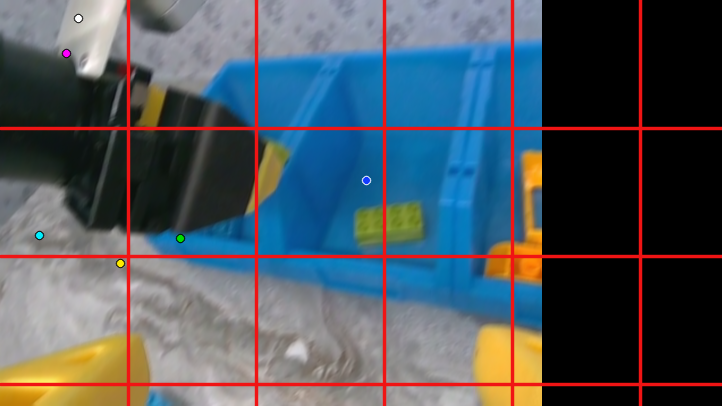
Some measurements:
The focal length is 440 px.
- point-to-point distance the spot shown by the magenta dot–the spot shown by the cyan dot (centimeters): 51.2
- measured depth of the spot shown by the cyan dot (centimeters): 63.8
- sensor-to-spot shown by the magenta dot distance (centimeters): 19.4
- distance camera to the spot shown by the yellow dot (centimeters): 54.1
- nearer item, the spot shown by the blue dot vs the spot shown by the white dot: spot shown by the white dot
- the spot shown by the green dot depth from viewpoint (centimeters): 44.7
